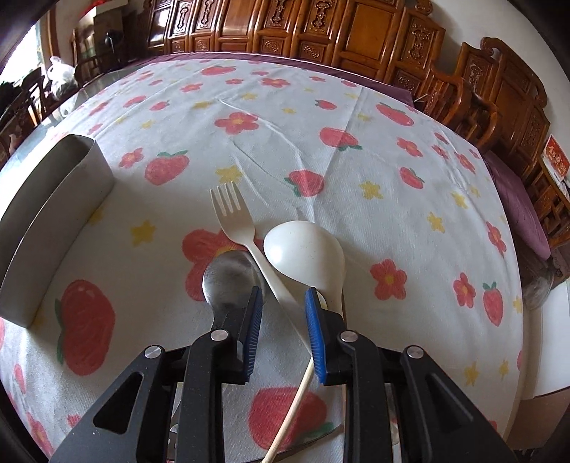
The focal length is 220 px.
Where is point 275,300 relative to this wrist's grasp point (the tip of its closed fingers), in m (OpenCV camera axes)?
(-0.006, 0.002, 0.009)

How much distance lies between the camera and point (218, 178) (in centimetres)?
18.7

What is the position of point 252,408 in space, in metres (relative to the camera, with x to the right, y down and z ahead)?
(-0.019, 0.101, 0.102)

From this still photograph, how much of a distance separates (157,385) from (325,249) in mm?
114

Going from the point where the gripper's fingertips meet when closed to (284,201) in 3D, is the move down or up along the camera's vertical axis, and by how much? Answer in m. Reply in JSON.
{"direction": "up", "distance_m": 0.068}

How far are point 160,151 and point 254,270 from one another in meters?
0.180

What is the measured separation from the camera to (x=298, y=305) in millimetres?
121

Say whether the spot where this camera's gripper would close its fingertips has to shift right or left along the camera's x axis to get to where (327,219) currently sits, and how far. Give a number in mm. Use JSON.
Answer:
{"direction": "right", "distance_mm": 35}

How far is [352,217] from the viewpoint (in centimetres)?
18.0

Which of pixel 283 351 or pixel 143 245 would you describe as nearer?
pixel 283 351

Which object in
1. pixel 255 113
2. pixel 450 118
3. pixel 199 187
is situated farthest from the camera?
pixel 450 118

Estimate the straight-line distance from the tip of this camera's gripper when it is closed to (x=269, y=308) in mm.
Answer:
14

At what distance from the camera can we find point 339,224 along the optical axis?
17.4 cm

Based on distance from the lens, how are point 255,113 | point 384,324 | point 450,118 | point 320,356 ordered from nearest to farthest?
point 320,356 → point 384,324 → point 255,113 → point 450,118

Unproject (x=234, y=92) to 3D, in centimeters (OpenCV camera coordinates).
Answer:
(-7.9, -24.1, 29.1)

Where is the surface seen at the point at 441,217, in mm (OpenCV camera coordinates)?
(174, -25, 196)

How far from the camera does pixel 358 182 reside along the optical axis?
0.665 feet

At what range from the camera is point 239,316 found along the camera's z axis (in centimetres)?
9.2

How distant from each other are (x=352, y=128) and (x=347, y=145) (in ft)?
0.161

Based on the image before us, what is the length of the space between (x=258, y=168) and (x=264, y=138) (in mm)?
54

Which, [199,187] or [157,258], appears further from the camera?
[199,187]

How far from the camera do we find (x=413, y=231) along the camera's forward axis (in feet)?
0.593

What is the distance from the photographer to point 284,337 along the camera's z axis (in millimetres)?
127

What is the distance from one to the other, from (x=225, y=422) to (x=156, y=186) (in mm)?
200

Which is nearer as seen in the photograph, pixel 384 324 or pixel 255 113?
pixel 384 324

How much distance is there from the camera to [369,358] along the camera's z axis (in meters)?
0.063

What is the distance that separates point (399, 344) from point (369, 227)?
0.324 ft
